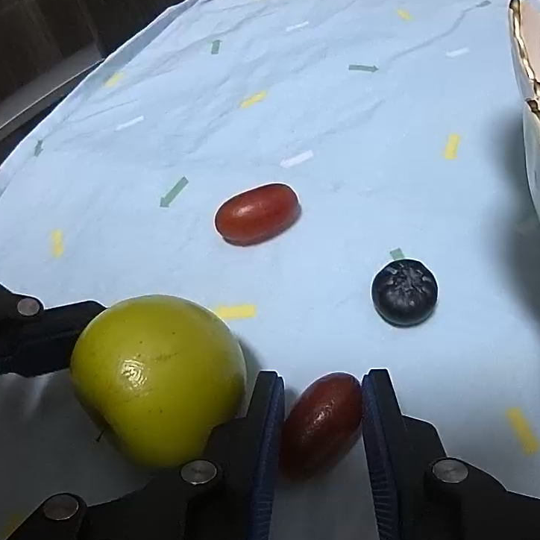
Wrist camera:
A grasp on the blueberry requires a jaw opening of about twenty millimetres.
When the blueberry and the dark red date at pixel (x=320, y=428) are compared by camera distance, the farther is the blueberry.
